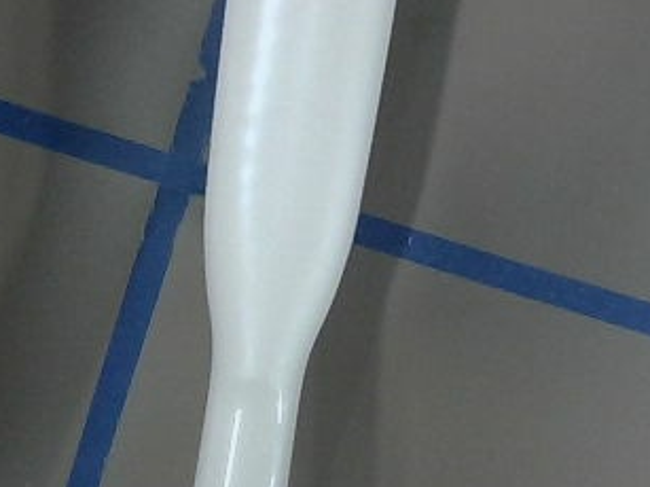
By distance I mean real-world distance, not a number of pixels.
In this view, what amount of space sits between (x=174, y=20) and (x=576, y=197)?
0.421 feet

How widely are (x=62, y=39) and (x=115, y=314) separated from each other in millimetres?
83

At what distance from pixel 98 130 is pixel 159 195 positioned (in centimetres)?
2.6

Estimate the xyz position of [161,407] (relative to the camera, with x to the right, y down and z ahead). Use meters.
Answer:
(-0.050, 0.050, 0.307)

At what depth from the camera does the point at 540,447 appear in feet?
1.029

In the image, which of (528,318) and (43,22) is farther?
(528,318)

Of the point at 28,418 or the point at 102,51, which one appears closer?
the point at 102,51

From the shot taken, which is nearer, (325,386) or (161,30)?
(161,30)

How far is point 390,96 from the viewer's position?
0.281 m

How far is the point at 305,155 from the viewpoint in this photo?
0.231 m

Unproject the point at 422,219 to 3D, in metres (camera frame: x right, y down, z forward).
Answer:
(0.029, -0.007, 0.291)

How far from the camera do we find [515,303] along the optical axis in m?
0.300

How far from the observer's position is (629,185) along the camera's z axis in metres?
0.289

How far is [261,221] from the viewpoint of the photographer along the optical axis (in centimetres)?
23.5

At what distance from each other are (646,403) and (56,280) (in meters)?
0.186

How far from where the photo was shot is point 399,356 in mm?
304

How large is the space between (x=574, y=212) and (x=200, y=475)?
0.435 feet

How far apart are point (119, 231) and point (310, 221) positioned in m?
0.080

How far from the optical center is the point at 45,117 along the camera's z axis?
0.281 metres

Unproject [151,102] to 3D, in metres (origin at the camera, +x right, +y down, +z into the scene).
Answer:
(-0.050, -0.040, 0.280)

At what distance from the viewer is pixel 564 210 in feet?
0.955
